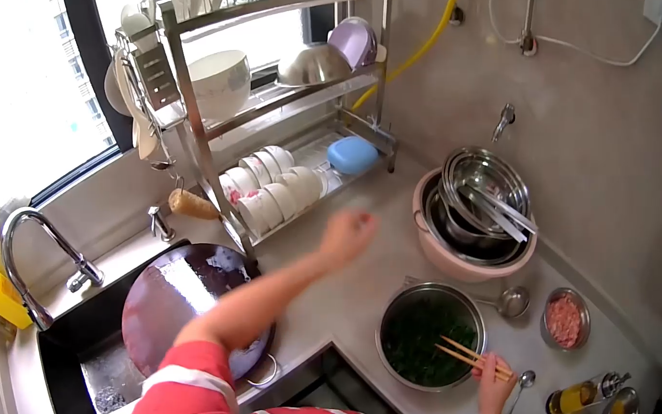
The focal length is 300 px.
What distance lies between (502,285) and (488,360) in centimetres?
29.8

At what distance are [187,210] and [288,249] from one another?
271 millimetres

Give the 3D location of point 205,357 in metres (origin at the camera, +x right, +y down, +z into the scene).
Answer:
(-0.127, 0.159, 0.262)

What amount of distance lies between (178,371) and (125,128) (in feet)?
1.97

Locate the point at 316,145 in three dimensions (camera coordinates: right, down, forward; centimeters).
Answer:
(-4.7, -20.7, 99.0)

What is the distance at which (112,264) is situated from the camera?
66.8 centimetres

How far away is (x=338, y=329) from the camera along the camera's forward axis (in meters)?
0.60

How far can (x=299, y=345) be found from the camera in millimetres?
573

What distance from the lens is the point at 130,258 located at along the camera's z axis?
687 mm

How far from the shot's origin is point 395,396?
0.49 m

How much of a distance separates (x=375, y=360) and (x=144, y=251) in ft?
2.19

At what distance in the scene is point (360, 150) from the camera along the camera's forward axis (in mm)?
855

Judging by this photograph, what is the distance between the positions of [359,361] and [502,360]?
0.951 feet

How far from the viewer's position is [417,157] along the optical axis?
2.871ft

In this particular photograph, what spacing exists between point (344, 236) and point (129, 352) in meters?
0.54

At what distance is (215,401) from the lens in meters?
0.21

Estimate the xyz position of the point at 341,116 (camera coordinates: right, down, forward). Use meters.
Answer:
(0.040, -0.314, 1.009)

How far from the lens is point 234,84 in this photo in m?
0.50
